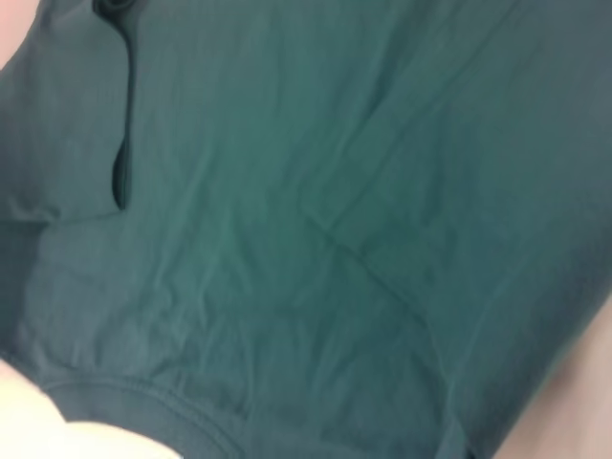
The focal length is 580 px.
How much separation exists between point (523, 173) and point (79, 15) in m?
0.33

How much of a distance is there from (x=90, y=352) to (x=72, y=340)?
0.063 ft

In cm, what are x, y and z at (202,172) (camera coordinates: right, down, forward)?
(-6.3, -3.4, 33.2)

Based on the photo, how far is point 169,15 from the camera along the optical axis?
37.2cm

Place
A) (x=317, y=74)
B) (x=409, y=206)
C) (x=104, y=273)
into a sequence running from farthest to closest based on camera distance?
(x=104, y=273), (x=317, y=74), (x=409, y=206)

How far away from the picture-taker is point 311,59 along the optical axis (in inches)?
11.91

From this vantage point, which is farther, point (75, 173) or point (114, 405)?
point (75, 173)

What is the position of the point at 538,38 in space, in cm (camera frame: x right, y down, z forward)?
(9.2, -7.8, 23.7)

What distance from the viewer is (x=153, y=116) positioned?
0.36 meters

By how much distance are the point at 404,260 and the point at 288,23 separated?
15.0 cm

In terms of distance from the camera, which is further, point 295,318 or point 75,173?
point 75,173

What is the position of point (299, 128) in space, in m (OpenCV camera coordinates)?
(-0.006, -0.053, 0.299)

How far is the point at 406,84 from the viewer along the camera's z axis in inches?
10.53

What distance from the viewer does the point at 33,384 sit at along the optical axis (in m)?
0.38

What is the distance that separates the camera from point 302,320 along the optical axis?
0.28m

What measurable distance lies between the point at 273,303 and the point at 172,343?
2.79 inches

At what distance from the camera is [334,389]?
26.1cm

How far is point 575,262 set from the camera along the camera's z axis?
0.21 m

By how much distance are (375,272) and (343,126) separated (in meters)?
0.07

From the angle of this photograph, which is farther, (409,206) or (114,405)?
(114,405)

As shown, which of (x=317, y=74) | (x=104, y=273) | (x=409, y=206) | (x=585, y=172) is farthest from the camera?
(x=104, y=273)

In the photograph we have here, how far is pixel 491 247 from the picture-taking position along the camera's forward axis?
23.2cm

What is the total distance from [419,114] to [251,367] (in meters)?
0.15
